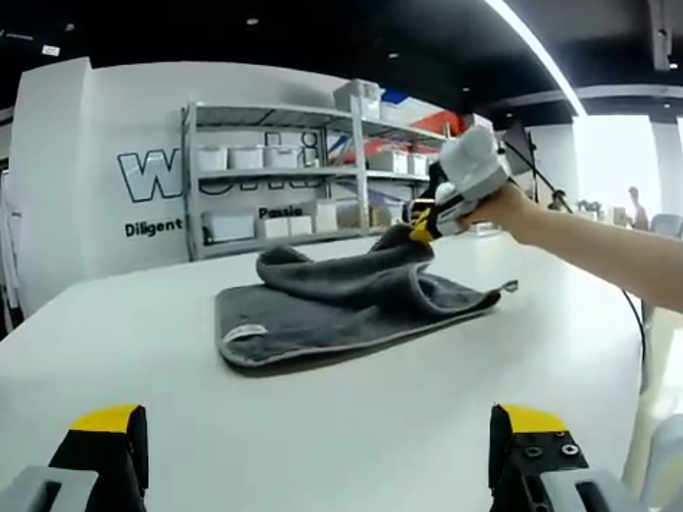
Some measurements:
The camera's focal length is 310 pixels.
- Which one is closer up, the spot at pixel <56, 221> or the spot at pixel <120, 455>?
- the spot at pixel <120, 455>
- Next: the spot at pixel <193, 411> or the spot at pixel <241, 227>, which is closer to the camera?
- the spot at pixel <193, 411>
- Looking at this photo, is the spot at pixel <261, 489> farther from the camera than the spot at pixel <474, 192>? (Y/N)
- N
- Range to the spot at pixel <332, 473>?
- 133mm
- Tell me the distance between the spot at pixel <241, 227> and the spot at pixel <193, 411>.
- 2431mm
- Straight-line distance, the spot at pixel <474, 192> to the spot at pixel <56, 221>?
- 2797mm
